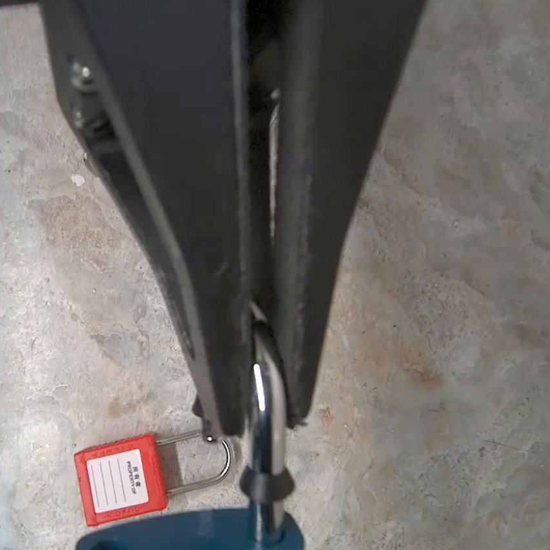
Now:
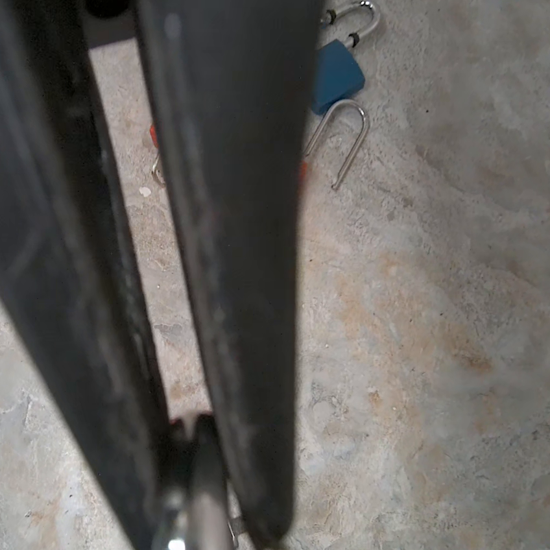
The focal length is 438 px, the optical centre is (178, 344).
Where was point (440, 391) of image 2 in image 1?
[392, 407]
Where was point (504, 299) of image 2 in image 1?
[457, 310]
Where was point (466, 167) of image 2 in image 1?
[424, 166]
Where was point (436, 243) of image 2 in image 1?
[391, 249]
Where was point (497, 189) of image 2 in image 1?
[454, 192]
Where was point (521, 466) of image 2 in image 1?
[467, 483]
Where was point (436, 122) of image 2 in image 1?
[395, 115]
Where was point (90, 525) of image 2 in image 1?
out of view
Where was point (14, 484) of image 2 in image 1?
out of view
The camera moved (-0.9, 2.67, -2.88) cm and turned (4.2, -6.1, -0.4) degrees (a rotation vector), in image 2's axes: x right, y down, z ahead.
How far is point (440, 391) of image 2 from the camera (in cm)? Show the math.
In image 1: (392, 407)
Lens distortion: small
Without the rotation = (392, 407) rotated by (-4.2, 6.1, 0.4) degrees = (456, 447)
Disparity in y = 447 - 391 = 56 px
Pixels from centre = 447 - 344 = 103 px
Depth = (focal length * move down - pixels from centre * move ahead) / disparity = (438 * 2.67 - 103 * (-2.88)) / 56 = (1169.46 - (-296.64)) / 56 = 1466.1 / 56 = 26.2 cm
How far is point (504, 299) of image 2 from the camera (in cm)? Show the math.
In image 1: (457, 310)
Lens distortion: small
Without the rotation = (457, 310) rotated by (-4.2, 6.1, 0.4) degrees = (527, 343)
Disparity in y = 343 - 299 = 44 px
Pixels from centre = 343 - 344 = -1 px
Depth = (focal length * move down - pixels from centre * move ahead) / disparity = (438 * 2.67 - (-1) * (-2.88)) / 44 = (1169.46 - 2.88) / 44 = 1166.58 / 44 = 26.5 cm
